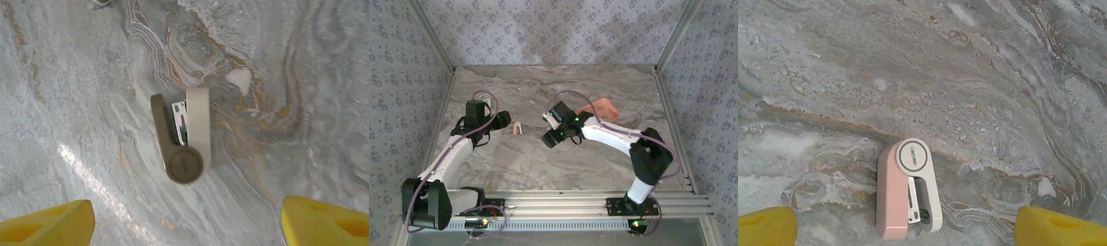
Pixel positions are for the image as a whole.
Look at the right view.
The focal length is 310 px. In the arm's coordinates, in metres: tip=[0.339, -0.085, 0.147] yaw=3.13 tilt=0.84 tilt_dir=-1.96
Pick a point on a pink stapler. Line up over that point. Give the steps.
Pink stapler: at (909, 187)
Going straight down, the gripper lands at: (829, 216)
Gap right in the picture ~ 0.048 m
Gap up in the picture ~ 0.019 m
Picture right, in the arm's axes = (cos(yaw), sin(yaw)) = (cos(3.13), sin(3.13)) = (-1.000, 0.012)
Picture up, in the arm's axes = (-sin(yaw), cos(yaw)) = (-0.012, -1.000)
Move = gap right * picture right + gap up * picture up = 0.048 * (-1.000, 0.012) + 0.019 * (-0.012, -1.000) = (-0.048, -0.018) m
Goal = tip + move = (0.339, -0.085) + (-0.048, -0.018) = (0.291, -0.103) m
Distance to move = sqrt((-0.048)**2 + (-0.018)**2) = 0.051 m
Already lined up (within 0.02 m)? 0.051 >= 0.02, so no
